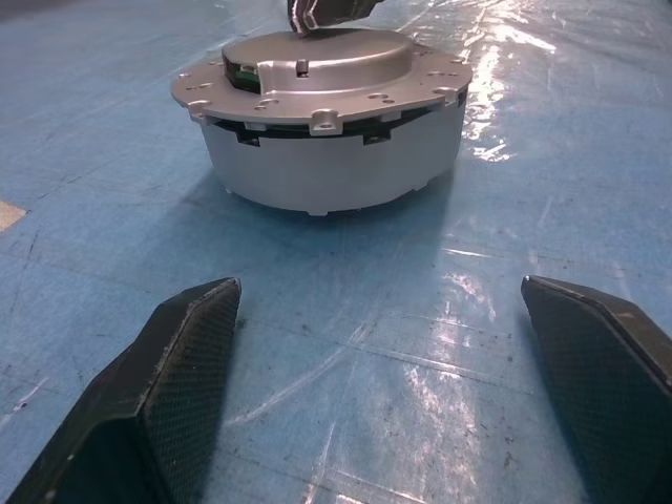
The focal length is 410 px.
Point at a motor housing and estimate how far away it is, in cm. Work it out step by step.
Position in the image: (336, 168)
Endpoints: (202, 131), (463, 111)
Span in pixels = sqrt((463 - 202)**2 + (131 - 111)**2) = 262 px
True span ~ 7.7 cm
Distance = focal length * true span / span in pixels = 410 * 7.7 / 262 = 12.0 cm
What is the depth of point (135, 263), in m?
0.132
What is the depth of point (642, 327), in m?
0.069
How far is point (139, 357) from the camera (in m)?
0.066
